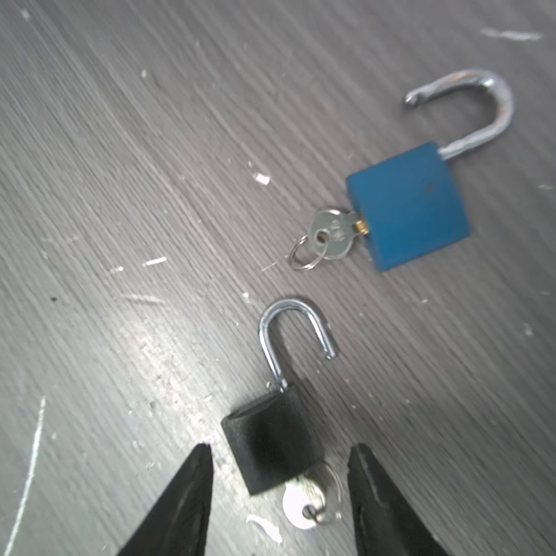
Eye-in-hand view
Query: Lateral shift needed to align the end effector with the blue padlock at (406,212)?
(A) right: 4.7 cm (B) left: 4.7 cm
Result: (A)
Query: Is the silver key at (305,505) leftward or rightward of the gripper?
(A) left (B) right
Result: (B)
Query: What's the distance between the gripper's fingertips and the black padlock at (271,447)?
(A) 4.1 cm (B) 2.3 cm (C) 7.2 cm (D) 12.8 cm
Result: (B)
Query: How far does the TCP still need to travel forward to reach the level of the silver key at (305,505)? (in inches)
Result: 0.4 in
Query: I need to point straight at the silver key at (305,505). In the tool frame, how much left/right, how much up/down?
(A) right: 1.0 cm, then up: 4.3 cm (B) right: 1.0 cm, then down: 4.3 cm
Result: (B)
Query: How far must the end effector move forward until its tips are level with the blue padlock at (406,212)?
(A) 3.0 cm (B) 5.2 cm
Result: (B)
